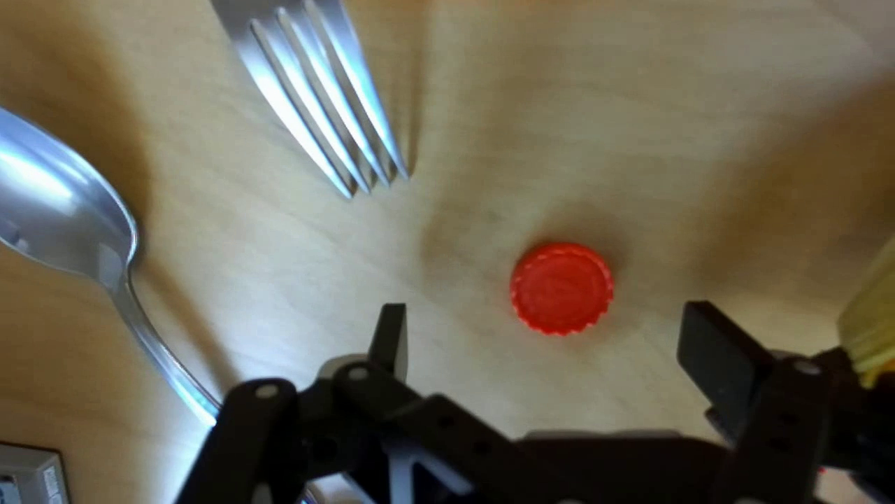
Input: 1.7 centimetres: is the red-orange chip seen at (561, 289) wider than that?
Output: yes
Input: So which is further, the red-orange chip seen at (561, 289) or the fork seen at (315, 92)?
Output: the red-orange chip
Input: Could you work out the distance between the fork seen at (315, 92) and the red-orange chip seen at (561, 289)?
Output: 9.3 centimetres
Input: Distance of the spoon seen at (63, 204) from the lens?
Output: 14.9 centimetres
